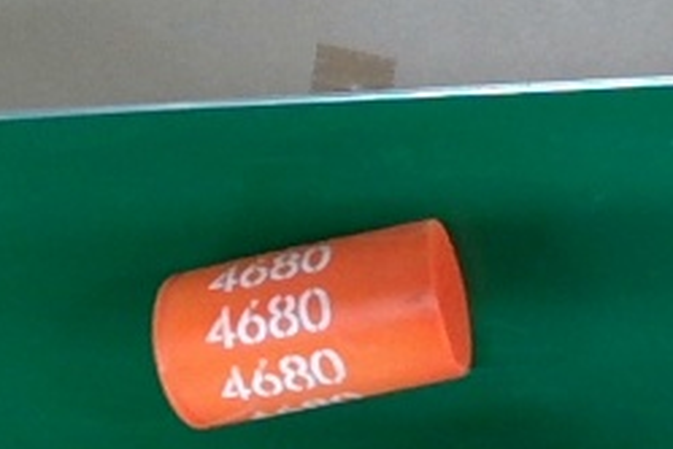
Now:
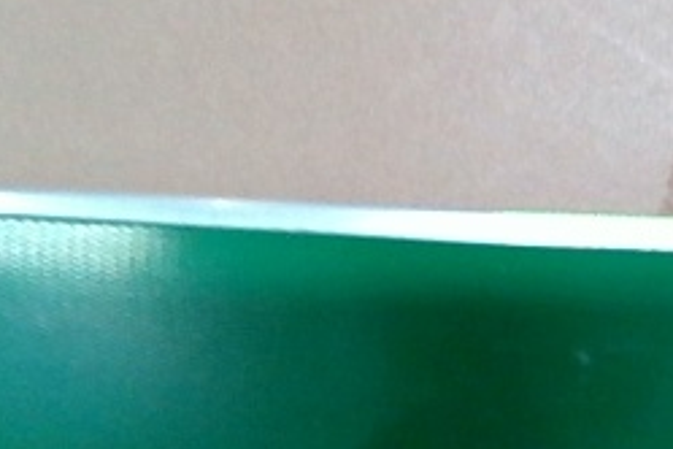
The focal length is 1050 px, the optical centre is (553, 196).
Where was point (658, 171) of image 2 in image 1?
[307, 66]
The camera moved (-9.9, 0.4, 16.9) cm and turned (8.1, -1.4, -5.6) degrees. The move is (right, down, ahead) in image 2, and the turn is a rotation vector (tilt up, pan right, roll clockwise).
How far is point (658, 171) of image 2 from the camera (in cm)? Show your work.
Same point in image 1: (307, 66)
Lens distortion: small
Without the rotation = (307, 66) rotated by (-8.1, 1.4, 5.6) degrees = (342, 193)
Parallax in x = 342 - 658 = -316 px
Pixels from centre = 342 - 553 = -211 px
Depth = (focal length * move right - pixels from centre * move ahead) / parallax = (1050 * (-9.9) - (-211) * 16.9) / (-316) = (-10395 - (-3565.9)) / (-316) = -6829.1 / (-316) = 21.6 cm
